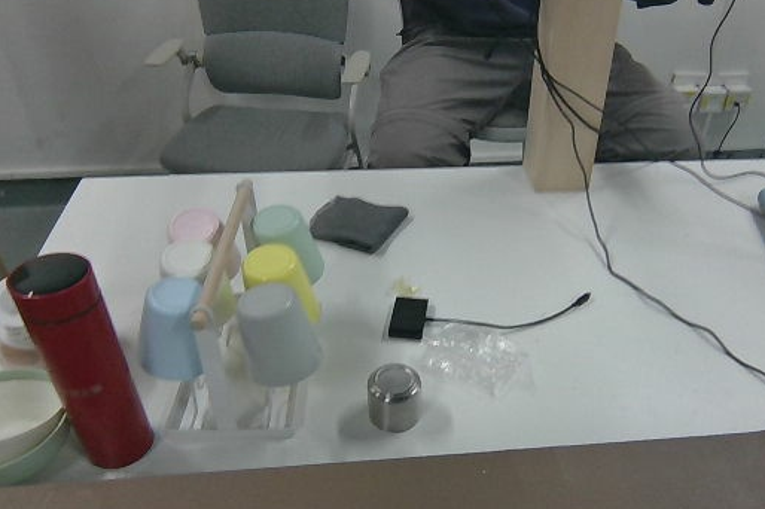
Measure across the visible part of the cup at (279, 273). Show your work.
Real size ≈ 8.7 cm
Edges: (246, 256), (312, 290)
Apparent size = √((312 - 246)² + (290 - 256)²) = 74 px
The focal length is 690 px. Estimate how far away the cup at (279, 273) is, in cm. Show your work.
Depth = focal length · real size / apparent size = 690 · 8.7 / 74 = 81.1 cm
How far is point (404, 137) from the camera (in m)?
1.36
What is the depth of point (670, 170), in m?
1.23
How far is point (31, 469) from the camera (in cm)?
67.7
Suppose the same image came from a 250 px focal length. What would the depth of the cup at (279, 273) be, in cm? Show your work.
Depth = focal length · real size / apparent size = 250 · 8.7 / 74 = 29.4 cm
